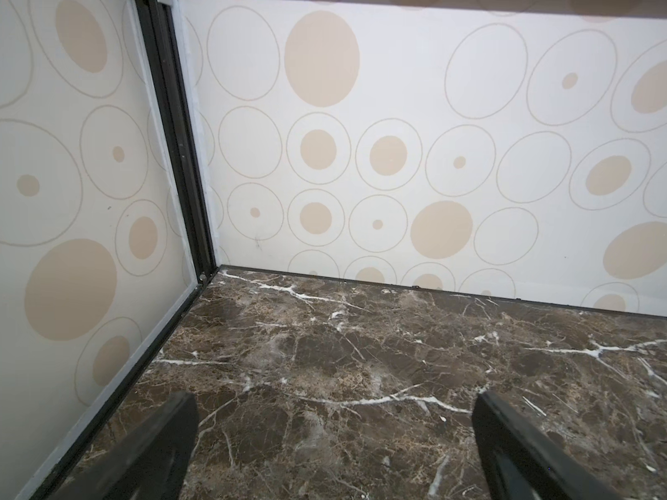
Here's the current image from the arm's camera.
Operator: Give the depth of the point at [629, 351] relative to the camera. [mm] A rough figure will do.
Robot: 418
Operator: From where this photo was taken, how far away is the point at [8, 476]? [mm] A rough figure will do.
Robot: 255
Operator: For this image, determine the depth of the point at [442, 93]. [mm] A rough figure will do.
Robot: 400
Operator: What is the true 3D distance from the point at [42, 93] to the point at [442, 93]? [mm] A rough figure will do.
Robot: 456
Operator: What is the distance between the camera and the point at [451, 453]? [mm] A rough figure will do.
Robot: 288
